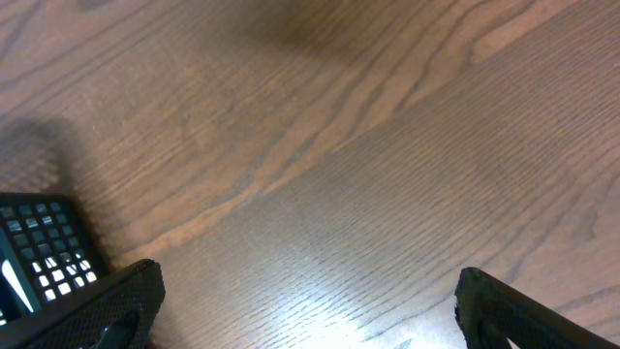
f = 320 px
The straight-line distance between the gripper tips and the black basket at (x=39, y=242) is 27.2 cm.
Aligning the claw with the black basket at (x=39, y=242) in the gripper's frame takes 22.0 cm left and 8.6 cm down.
